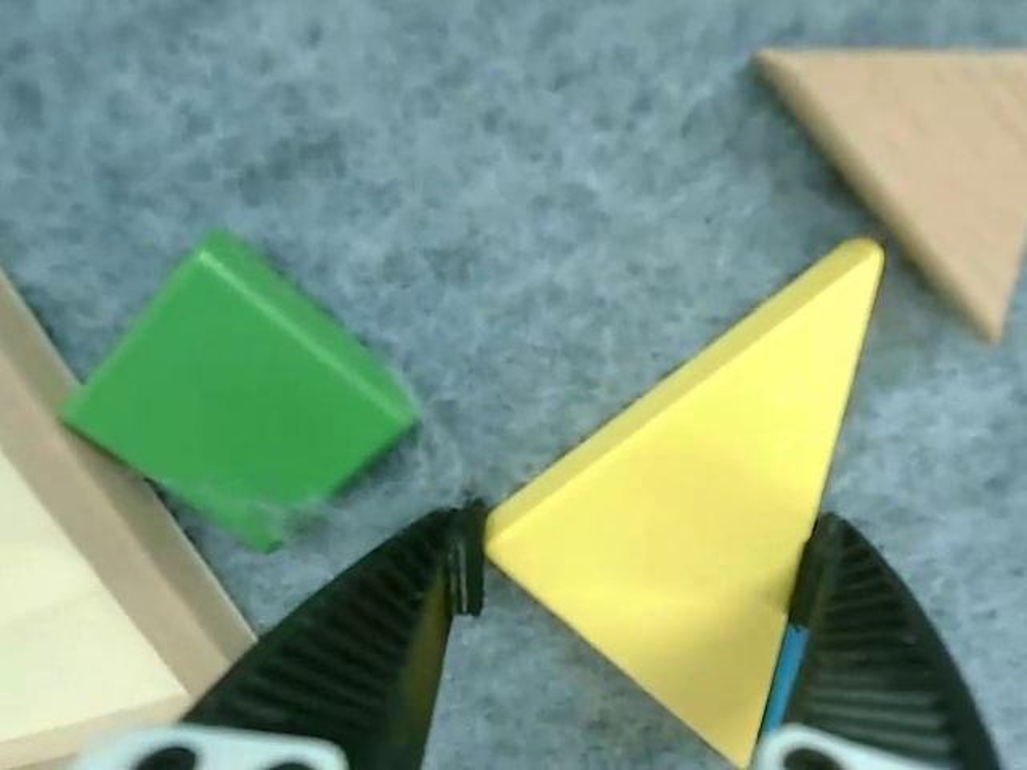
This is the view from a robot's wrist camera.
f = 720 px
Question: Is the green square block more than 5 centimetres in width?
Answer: No

